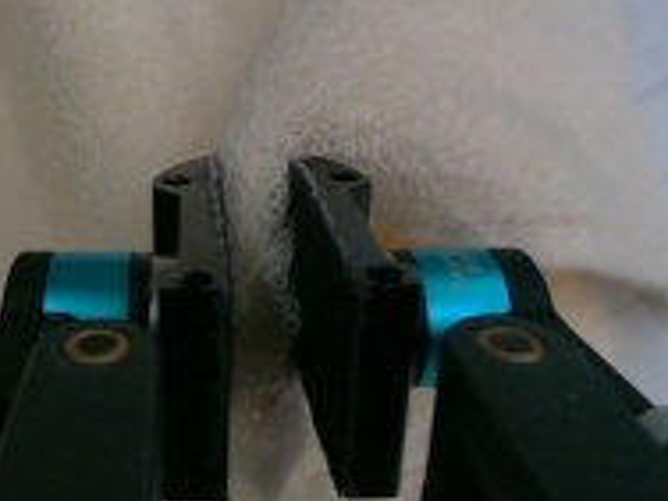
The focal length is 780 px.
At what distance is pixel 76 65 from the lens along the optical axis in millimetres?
160

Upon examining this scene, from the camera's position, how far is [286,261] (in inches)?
4.45

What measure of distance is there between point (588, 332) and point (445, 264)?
3.36 inches

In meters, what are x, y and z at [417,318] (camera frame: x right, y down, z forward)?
(0.008, 0.007, 0.083)

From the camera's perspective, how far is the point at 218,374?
80 millimetres

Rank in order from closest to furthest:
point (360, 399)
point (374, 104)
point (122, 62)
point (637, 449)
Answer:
point (637, 449) < point (360, 399) < point (374, 104) < point (122, 62)

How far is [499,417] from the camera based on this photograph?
0.065 metres

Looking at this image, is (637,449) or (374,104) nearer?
(637,449)

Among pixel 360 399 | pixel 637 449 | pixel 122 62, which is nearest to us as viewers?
pixel 637 449

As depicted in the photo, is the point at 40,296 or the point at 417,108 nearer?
the point at 40,296

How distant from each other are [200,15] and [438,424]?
12.9 centimetres

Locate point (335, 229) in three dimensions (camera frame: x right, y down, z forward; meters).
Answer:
(0.000, -0.003, 0.091)

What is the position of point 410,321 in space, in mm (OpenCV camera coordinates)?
(7, 7, 82)

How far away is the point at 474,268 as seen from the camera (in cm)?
8.9

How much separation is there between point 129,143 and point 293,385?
0.231 ft

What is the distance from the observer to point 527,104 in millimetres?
158

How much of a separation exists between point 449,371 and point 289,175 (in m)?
0.054

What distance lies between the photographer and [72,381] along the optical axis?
63mm

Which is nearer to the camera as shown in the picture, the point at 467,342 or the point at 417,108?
the point at 467,342

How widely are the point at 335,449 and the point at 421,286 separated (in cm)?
2.1

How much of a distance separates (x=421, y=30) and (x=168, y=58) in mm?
55

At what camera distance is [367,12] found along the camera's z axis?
0.480 feet

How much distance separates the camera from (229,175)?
0.123 metres
